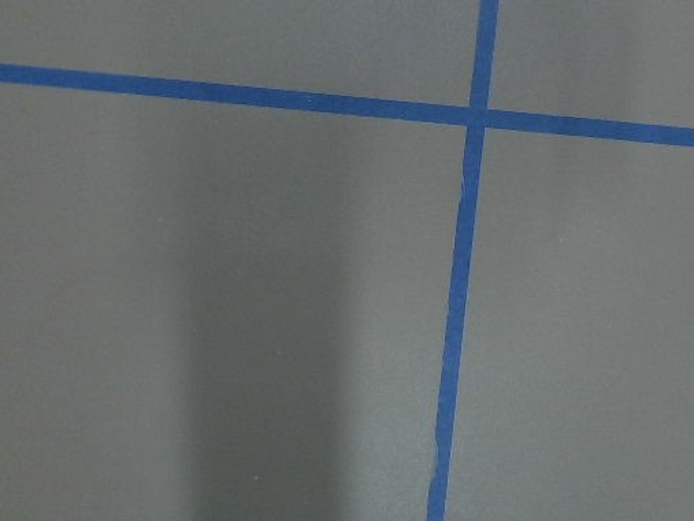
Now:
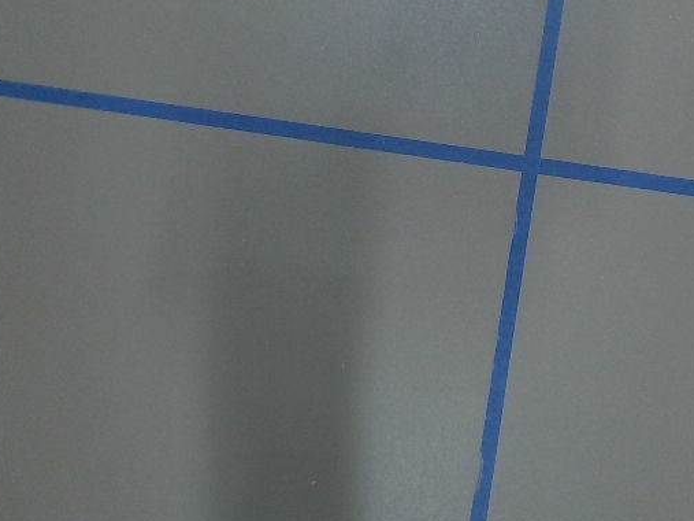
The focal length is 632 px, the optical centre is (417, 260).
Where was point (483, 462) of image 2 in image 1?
[439, 448]
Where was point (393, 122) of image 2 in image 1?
[319, 77]
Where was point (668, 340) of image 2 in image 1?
[638, 306]
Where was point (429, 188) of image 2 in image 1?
[363, 150]
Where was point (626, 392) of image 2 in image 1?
[592, 365]
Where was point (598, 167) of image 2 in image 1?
[553, 117]
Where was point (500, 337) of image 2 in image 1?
[451, 312]
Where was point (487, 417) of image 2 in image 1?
[441, 399]
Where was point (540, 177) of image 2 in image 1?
[487, 131]
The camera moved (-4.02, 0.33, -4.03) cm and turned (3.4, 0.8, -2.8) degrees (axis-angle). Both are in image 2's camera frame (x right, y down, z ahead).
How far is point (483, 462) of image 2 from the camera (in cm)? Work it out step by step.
Match in image 1: (439, 448)
Lens distortion: small
With the camera's turn undone = (439, 448) rotated by (-3.4, -0.8, 2.8) degrees = (420, 490)
Disparity in x = 420 - 483 = -63 px
Pixels from centre = 420 - 417 = 3 px
Depth = (focal length × move right - pixels from centre × move ahead) / disparity = (632 × (-4.02) - 3 × (-4.03)) / (-63) = (-2540.64 - (-12.09)) / (-63) = -2528.55 / (-63) = 40.1 cm
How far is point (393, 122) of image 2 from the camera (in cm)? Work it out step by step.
Match in image 1: (319, 77)
Lens distortion: small
With the camera's turn undone = (319, 77) rotated by (-3.4, -0.8, 2.8) degrees = (320, 112)
Disparity in x = 320 - 393 = -73 px
Pixels from centre = 320 - 417 = -97 px
Depth = (focal length × move right - pixels from centre × move ahead) / disparity = (632 × (-4.02) - (-97) × (-4.03)) / (-73) = (-2540.64 - 390.91) / (-73) = -2931.55 / (-73) = 40.2 cm
